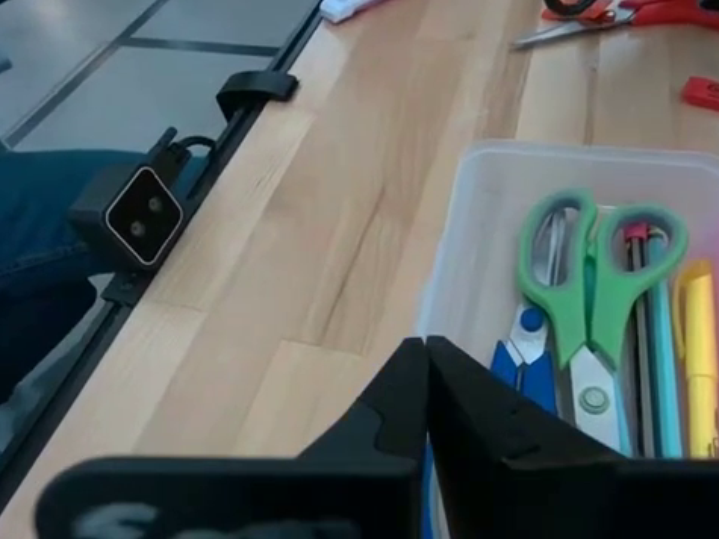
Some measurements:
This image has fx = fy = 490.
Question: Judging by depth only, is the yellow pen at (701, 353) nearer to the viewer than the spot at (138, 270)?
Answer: yes

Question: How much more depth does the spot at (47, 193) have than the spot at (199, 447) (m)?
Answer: about 0.235 m

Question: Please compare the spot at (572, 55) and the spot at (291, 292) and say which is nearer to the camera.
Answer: the spot at (291, 292)

